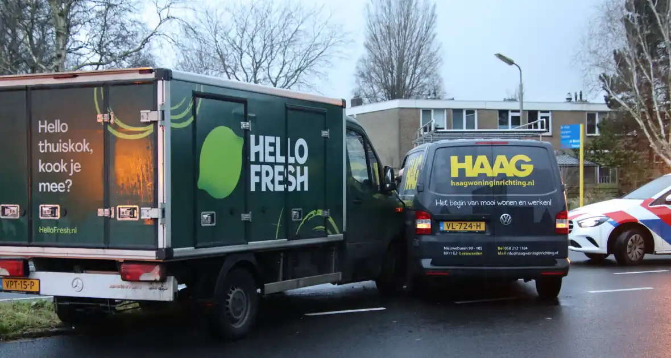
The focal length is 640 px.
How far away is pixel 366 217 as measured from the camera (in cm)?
846

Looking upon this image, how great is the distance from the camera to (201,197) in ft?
19.5

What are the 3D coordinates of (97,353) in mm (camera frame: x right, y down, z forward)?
(-2229, 1633, 6000)

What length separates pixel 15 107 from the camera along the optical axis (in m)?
6.20

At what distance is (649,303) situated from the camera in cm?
822

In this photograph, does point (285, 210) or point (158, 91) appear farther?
point (285, 210)

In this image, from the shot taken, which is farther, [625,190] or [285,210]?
[625,190]

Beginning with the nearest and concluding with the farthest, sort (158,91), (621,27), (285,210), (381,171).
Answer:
(158,91), (285,210), (381,171), (621,27)

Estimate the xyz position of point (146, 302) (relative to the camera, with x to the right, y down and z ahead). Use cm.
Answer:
(-187, 122, 632)

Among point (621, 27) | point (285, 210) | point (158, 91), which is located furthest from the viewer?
point (621, 27)

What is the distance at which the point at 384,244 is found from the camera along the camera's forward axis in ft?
28.7

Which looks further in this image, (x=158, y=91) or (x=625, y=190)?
(x=625, y=190)

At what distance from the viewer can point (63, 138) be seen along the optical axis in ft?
19.8

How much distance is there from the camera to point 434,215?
314 inches

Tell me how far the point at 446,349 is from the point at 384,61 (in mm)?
48221

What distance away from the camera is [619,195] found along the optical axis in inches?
1315

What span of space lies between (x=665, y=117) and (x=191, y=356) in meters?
31.4

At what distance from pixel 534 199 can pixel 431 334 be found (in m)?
2.33

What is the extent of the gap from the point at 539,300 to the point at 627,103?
27434 mm

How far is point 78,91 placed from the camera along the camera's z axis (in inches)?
235

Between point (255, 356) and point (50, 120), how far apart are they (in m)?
2.95

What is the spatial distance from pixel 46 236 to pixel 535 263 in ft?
17.9

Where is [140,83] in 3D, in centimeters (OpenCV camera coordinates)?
(-173, -84, 568)
